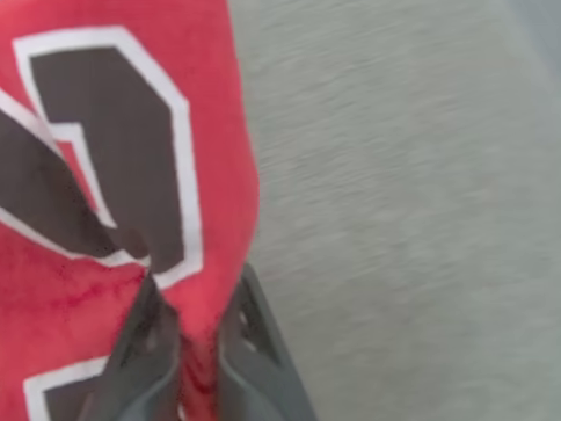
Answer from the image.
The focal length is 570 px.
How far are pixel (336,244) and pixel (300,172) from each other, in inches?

1.0

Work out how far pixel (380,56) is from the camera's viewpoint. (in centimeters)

20.2

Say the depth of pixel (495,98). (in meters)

0.212

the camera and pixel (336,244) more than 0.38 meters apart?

No.

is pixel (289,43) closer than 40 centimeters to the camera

Yes.

